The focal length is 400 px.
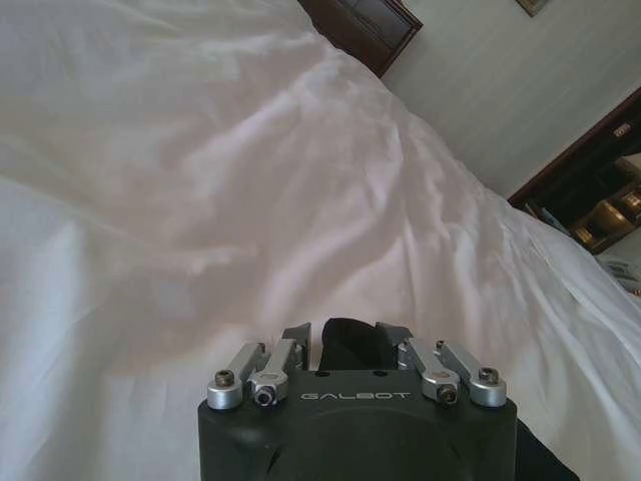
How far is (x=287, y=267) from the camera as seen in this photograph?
283 mm

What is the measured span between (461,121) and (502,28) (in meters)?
0.673

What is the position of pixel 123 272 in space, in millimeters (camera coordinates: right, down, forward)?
(-90, 12, 178)

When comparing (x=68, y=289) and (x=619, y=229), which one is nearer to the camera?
(x=68, y=289)

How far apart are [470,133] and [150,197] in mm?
3282

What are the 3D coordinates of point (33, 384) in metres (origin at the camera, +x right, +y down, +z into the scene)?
(-0.094, 0.045, 0.127)

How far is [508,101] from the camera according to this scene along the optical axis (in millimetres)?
2985

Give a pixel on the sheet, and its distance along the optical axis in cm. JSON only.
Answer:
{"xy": [251, 200], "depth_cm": 30.7}

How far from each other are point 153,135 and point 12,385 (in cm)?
19.6

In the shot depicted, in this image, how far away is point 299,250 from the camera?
1.006ft

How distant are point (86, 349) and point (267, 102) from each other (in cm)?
37.9

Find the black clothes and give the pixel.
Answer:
[348, 347]

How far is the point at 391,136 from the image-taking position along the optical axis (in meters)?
0.729

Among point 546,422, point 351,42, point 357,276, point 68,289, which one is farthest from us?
point 351,42

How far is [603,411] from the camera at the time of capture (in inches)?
19.54

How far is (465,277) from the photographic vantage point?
0.480 m

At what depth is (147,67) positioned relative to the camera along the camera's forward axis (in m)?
0.324

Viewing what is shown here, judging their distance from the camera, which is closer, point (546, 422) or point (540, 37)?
point (546, 422)

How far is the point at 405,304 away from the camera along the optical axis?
1.073 ft
